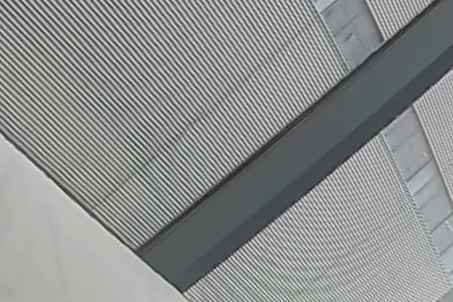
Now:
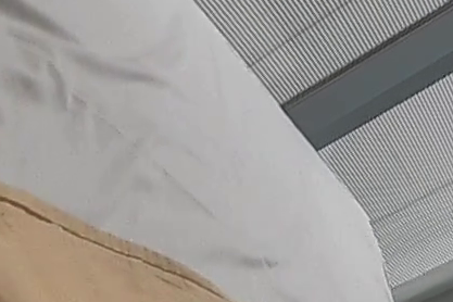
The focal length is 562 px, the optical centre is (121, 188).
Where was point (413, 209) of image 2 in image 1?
out of view
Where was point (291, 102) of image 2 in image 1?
[150, 245]
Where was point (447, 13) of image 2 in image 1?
[295, 130]
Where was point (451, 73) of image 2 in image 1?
[309, 191]
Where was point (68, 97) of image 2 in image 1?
out of view
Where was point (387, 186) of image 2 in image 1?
out of view
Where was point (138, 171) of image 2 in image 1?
out of view
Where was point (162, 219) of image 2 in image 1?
out of view
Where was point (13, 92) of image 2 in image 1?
out of view
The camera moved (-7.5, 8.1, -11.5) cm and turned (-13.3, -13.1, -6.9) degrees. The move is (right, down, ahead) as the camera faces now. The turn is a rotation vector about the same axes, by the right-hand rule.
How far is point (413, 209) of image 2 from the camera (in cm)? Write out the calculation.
Same point in image 1: out of view, so can't triangulate
Estimated depth ≈ 171.0 cm
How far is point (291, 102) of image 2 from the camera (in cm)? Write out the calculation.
Same point in image 1: (150, 245)
Lens distortion: too large to triangulate
Estimated depth ≈ 156.6 cm
